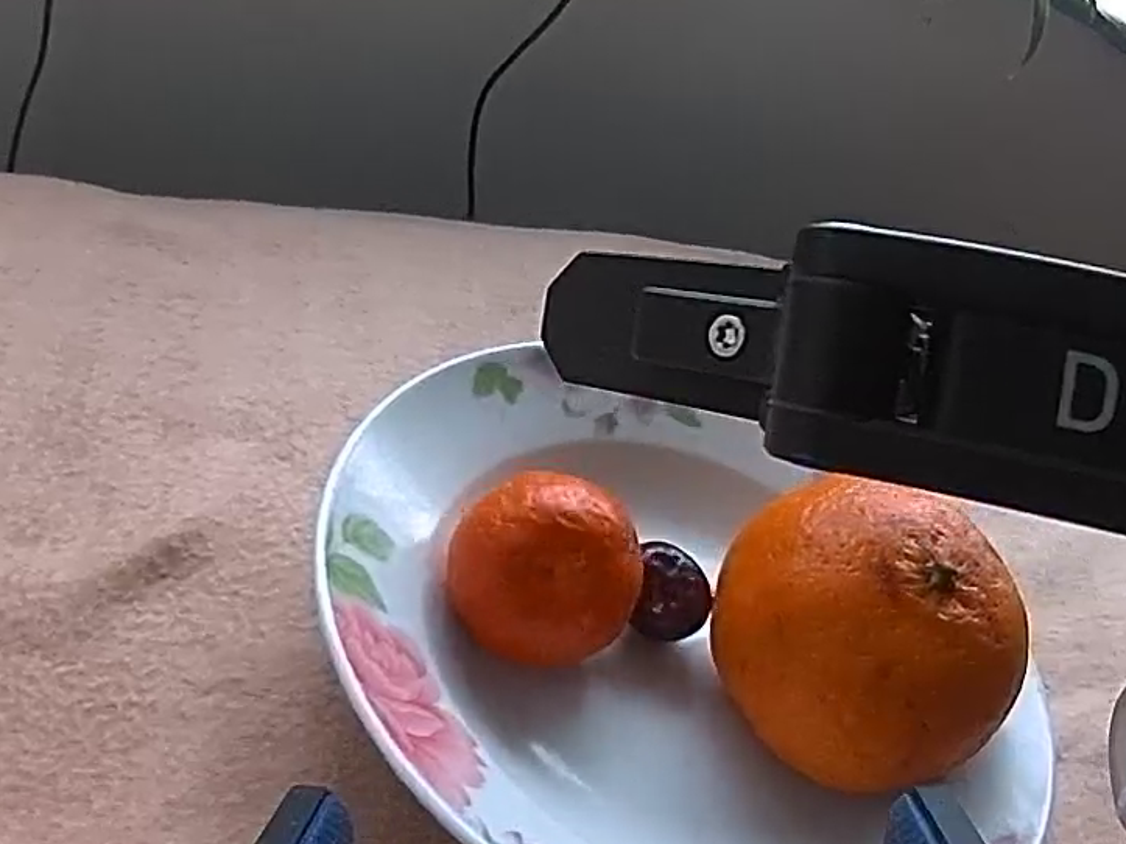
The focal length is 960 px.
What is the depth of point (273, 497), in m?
0.223
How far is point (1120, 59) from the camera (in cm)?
54.8
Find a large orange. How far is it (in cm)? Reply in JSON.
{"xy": [868, 636], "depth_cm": 18.5}
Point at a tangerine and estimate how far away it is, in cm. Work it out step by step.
Location: (547, 573)
Opposite edges: (520, 664), (568, 473)
Size in the image = sqrt((568 - 520)^2 + (664 - 473)^2) = 197 px
Real size ≈ 4.1 cm
Depth = focal length * real size / size in the image = 960 * 4.1 / 197 = 20.0 cm
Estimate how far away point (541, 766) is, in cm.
18.9
